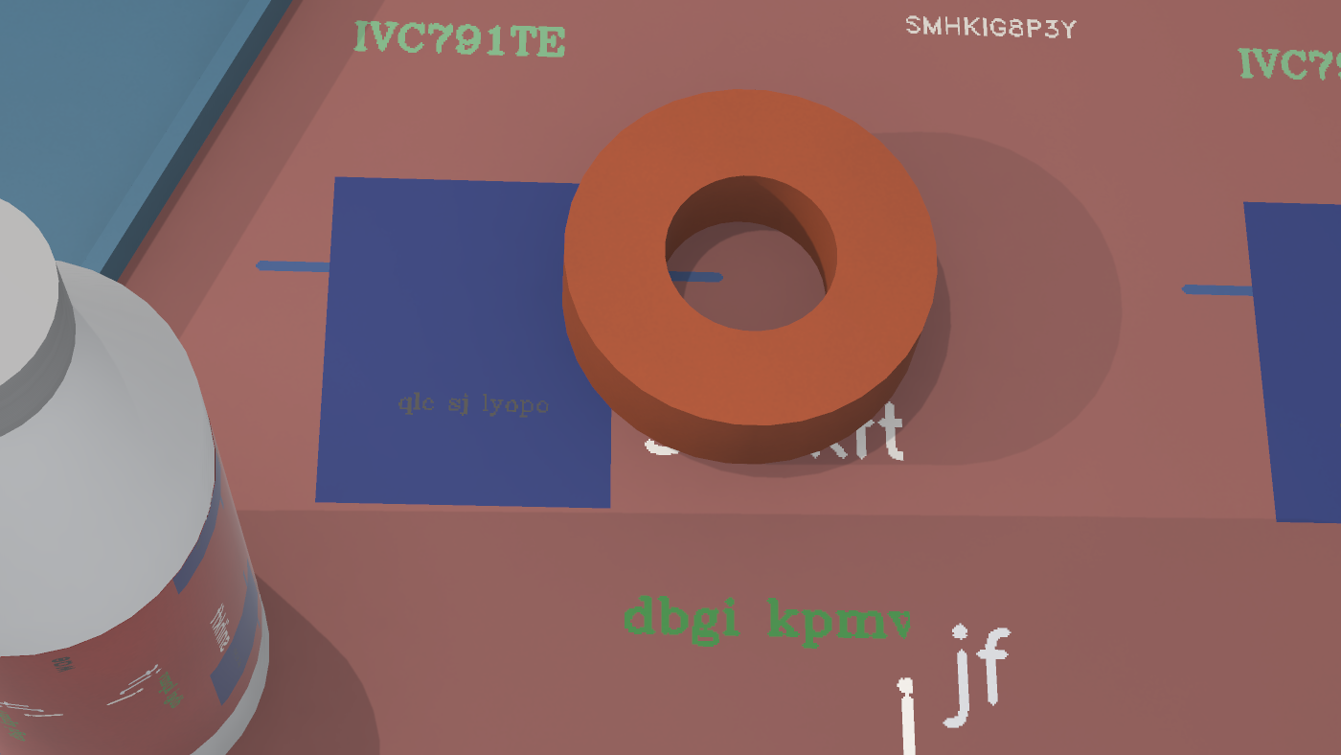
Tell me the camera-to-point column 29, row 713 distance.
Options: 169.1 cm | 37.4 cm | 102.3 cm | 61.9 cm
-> 37.4 cm
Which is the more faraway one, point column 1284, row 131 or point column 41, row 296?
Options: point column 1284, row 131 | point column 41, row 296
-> point column 1284, row 131
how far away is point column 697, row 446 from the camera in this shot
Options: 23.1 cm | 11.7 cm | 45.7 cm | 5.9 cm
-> 45.7 cm
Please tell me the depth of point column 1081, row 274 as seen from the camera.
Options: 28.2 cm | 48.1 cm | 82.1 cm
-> 48.1 cm
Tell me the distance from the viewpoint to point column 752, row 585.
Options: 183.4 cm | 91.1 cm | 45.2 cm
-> 45.2 cm
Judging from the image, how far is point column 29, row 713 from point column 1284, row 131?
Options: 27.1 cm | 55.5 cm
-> 27.1 cm
